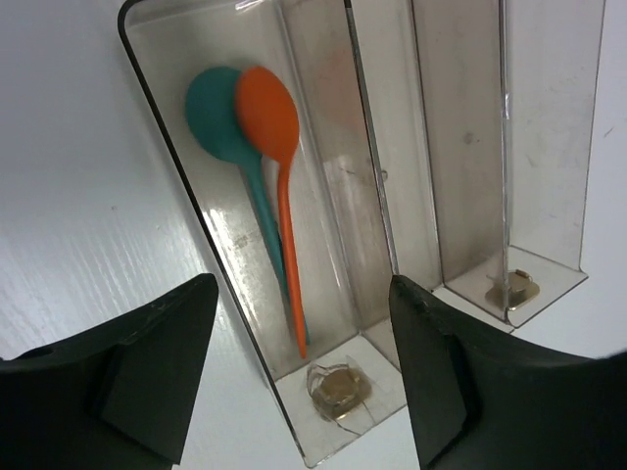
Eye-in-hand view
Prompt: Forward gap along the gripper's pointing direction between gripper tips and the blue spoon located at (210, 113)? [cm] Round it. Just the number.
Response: 7

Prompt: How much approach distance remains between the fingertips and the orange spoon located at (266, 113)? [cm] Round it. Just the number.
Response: 8

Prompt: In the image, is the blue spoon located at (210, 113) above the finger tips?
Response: Yes.

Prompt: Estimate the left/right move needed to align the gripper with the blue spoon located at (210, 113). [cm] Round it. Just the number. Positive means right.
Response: -4

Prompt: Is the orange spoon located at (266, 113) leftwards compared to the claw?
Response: Yes.

